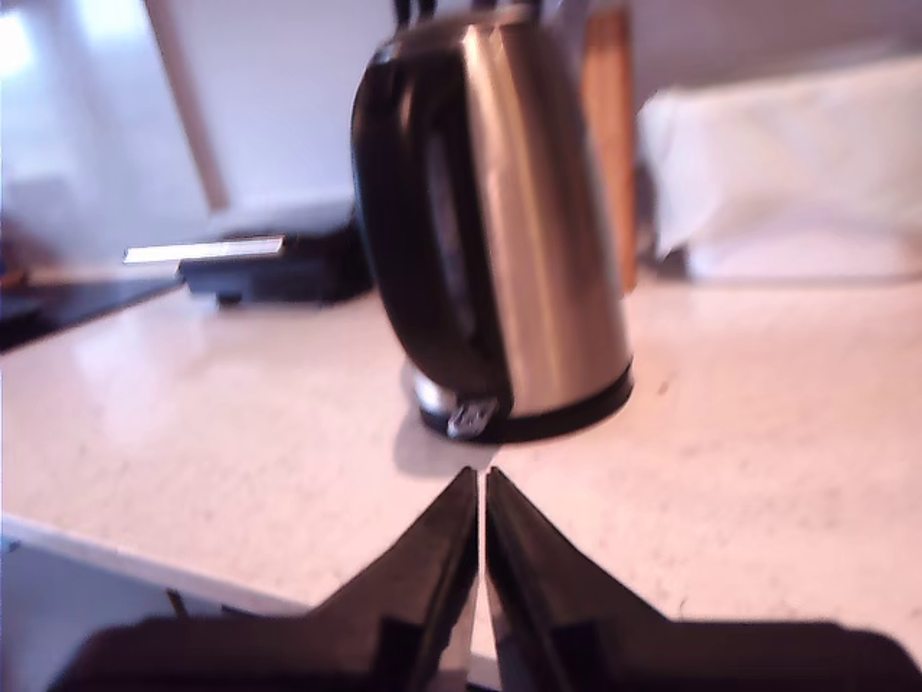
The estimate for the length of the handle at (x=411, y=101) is 0.161 metres.
